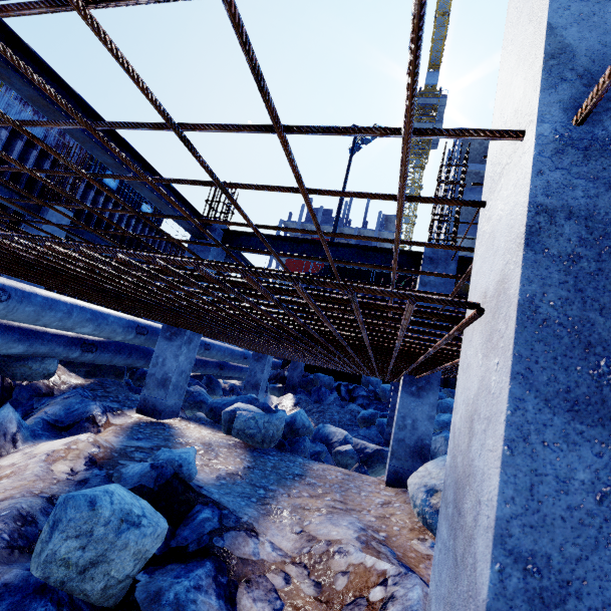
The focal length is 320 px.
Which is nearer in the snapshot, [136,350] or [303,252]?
[303,252]

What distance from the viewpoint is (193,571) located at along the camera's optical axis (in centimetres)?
233

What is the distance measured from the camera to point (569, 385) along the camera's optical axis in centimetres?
75

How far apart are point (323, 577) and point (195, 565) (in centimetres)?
102

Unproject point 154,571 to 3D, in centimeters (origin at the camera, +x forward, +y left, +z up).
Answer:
(238, 114, -200)

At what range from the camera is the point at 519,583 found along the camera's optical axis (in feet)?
2.21

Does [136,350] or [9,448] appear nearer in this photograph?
[9,448]

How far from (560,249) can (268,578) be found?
2.96m

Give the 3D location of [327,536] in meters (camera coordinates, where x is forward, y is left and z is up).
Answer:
(2.98, -0.21, -2.18)

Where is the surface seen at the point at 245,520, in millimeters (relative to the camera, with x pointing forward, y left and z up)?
(3026, 574, -2049)

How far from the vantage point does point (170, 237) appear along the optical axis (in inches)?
106

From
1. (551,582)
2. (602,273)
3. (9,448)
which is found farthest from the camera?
(9,448)

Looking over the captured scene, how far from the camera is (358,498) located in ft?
14.3

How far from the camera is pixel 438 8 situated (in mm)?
46017

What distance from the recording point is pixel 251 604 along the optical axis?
222 centimetres

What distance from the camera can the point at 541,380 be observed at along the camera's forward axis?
2.50 ft

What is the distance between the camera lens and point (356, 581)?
2415mm

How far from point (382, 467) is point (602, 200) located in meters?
7.57

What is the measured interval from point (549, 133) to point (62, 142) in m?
20.1

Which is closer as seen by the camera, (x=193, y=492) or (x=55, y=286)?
(x=193, y=492)

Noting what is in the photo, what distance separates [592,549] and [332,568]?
2.59m

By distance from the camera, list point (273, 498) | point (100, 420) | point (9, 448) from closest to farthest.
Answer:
point (273, 498) < point (9, 448) < point (100, 420)

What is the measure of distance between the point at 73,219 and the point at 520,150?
10.7ft
